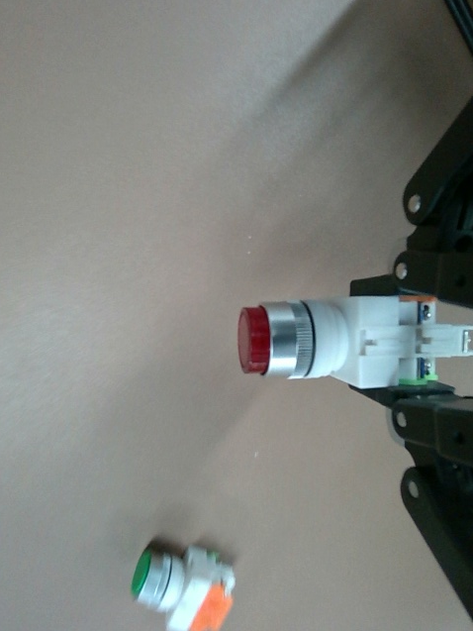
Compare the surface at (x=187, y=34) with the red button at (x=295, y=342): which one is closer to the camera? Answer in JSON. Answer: {"answer": "red button at (x=295, y=342)"}
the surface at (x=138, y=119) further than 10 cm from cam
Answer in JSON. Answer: {"answer": true}
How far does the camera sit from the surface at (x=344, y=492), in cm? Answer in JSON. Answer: {"answer_cm": 29.0}
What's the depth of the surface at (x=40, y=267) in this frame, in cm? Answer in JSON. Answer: {"answer_cm": 22.2}
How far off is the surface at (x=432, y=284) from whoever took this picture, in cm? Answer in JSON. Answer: {"answer_cm": 9.8}
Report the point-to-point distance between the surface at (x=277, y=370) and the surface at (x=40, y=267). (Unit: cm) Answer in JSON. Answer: {"answer_cm": 16.4}
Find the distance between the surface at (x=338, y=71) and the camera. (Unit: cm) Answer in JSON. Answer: {"answer_cm": 24.4}
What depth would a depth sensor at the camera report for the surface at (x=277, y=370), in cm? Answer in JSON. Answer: {"answer_cm": 13.1}
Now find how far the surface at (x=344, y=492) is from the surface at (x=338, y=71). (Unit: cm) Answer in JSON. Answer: {"answer_cm": 29.6}
